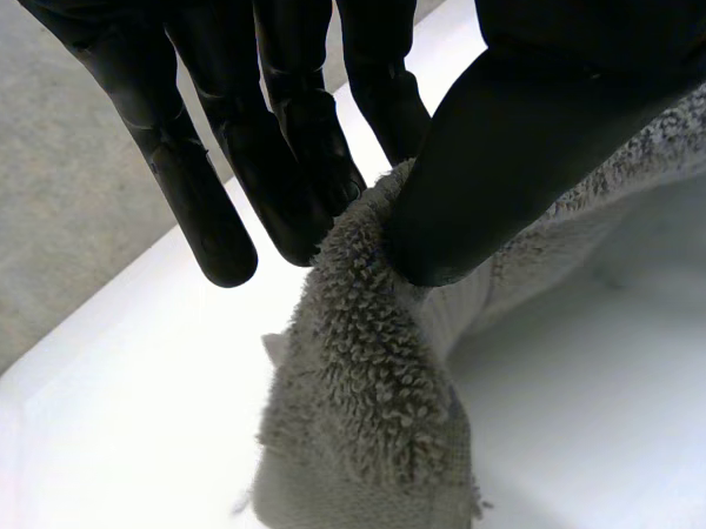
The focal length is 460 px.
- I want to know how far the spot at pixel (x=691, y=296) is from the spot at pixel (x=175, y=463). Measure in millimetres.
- Around 393 millimeters
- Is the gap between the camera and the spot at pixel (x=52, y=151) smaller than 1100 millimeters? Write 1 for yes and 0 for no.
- 1
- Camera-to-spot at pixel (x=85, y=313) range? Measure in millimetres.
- Around 718 millimeters
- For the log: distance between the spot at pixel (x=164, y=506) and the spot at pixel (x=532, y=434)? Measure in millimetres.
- Around 281 millimeters
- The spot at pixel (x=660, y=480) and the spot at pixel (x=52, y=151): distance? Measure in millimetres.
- Around 791 millimeters
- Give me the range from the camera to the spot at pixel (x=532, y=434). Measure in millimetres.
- Around 260 millimeters
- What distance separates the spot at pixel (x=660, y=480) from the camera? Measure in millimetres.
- Around 220 millimeters
